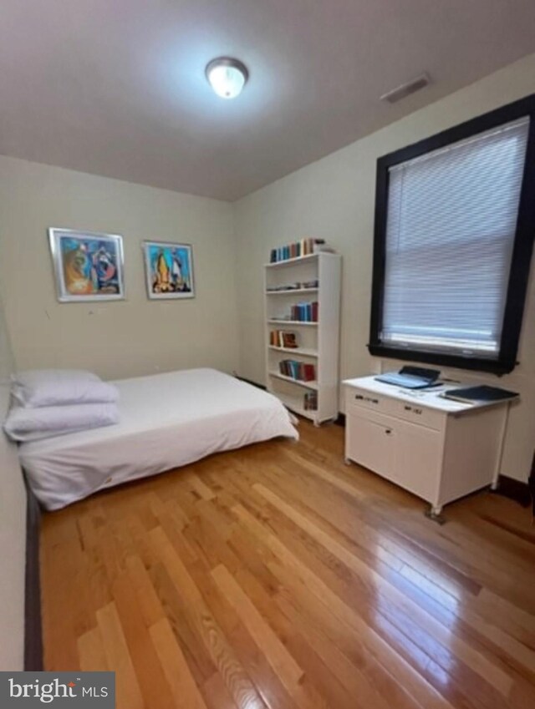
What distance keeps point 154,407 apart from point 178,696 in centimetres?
164

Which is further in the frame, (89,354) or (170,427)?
(89,354)

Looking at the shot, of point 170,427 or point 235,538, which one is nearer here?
point 235,538

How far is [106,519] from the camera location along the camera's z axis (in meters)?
1.77

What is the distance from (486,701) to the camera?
96cm

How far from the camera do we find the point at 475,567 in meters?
1.43

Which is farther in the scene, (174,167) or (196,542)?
(174,167)

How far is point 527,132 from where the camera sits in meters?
1.74

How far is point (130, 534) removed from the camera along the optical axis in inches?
65.0

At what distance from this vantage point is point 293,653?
109 centimetres

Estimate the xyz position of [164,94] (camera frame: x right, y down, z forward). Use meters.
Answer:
(-0.66, -1.66, 1.99)

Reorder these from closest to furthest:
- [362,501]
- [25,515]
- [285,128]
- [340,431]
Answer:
[25,515], [362,501], [285,128], [340,431]

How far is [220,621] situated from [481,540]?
52.8 inches

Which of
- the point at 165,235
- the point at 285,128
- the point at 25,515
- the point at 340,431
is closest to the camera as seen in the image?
the point at 25,515

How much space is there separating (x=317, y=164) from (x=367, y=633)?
339 cm

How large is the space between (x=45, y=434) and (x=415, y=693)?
2.09 meters

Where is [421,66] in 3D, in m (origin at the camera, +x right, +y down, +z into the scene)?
(0.88, -1.65, 1.78)

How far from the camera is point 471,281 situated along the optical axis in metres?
2.06

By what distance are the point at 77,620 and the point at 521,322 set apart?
2.62 m

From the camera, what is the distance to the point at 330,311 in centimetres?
292

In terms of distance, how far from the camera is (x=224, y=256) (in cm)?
417

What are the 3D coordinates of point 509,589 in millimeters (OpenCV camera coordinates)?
(1029, 999, 1322)

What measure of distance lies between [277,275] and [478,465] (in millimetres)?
2600
